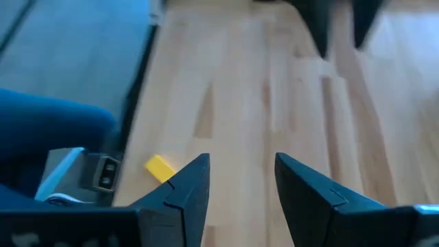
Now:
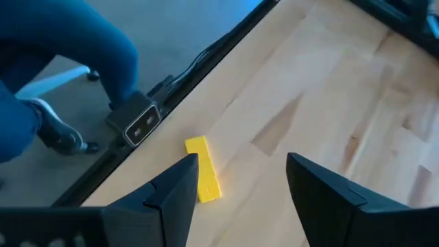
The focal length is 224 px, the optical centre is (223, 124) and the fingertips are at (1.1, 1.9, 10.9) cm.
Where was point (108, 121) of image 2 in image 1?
[81, 186]
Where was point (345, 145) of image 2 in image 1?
[261, 98]
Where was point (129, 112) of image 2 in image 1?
[90, 171]
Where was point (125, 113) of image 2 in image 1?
[88, 174]
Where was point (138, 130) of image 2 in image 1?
[106, 179]
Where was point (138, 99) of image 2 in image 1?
[92, 159]
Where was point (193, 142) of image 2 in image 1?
[151, 163]
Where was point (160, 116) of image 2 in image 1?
[119, 160]
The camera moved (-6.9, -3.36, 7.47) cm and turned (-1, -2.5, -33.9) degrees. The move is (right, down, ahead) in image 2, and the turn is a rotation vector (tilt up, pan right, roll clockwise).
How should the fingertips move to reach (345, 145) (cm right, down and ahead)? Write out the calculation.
Match in image 1: (261, 98)
Lens distortion: small
With the camera's turn undone = (261, 98) rotated by (1, 2.5, 33.9) degrees = (280, 123)
Shift in x = 280 − 345 = -65 px
Pixels from centre = 280 − 223 = 57 px
Depth = (focal length × move right − pixels from centre × move ahead) ÷ shift = (224 × (-6.9) − 57 × 7.47) ÷ (-65) = (-1545.6 − 425.79) ÷ (-65) = -1971.39 ÷ (-65) = 30.3 cm
Right of the camera = (x − centre x) × depth ÷ focal length = (345 − 223) × 30.3 ÷ 224 = 16.5 cm
Down from the camera = (y − centre y) × depth ÷ focal length = (145 − 124) × 30.3 ÷ 224 = 2.8 cm
Offset = (right, down, depth) − fingertips = (16.5, 2.8, 30.3) − (1.1, 1.9, 10.9) = (15.4, 0.9, 19.4) cm
Between the fingers? no
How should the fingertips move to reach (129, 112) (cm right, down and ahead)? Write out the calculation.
Match in image 1: (90, 171)
Lens distortion: small
With the camera's turn undone = (90, 171) rotated by (1, 2.5, 33.9) degrees = (100, 89)
Shift in x = 100 − 129 = -29 px
Pixels from centre = 100 − 223 = -123 px
Depth = (focal length × move right − pixels from centre × move ahead) ÷ shift = (224 × (-6.9) − (-123) × 7.47) ÷ (-29) = (-1545.6 − (-918.81)) ÷ (-29) = -626.79 ÷ (-29) = 21.6 cm
Right of the camera ≈ -9.2 cm
Down from the camera ≈ -1.2 cm
Offset = (right, down, depth) − fingertips = (-9.2, -1.2, 21.6) − (1.1, 1.9, 10.9) = (-10.3, -3.1, 10.7) cm
Between the fingers? no
